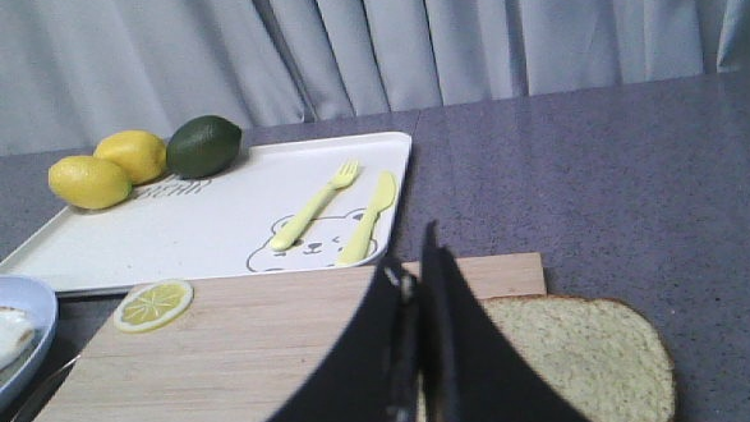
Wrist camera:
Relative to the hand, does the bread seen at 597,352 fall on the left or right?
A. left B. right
B
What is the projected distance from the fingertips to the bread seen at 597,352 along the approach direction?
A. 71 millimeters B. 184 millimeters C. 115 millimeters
B
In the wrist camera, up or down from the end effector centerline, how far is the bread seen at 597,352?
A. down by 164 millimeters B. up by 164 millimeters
A
